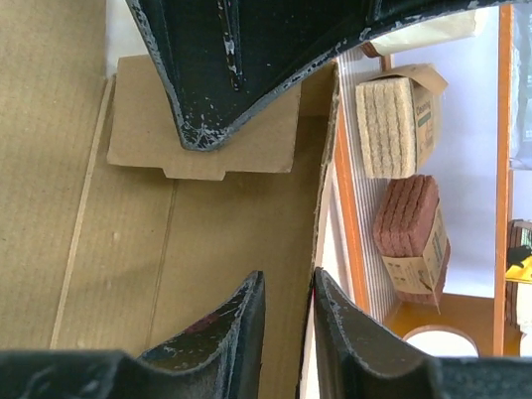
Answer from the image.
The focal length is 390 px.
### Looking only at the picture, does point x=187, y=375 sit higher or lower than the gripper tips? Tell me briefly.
Point x=187, y=375 is lower in the picture.

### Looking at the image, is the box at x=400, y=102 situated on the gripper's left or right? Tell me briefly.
The box at x=400, y=102? right.

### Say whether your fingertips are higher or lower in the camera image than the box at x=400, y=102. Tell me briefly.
In the camera image, the fingertips appear lower than the box at x=400, y=102.

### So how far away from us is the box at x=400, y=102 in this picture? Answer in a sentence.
Its depth is about 0.37 m.

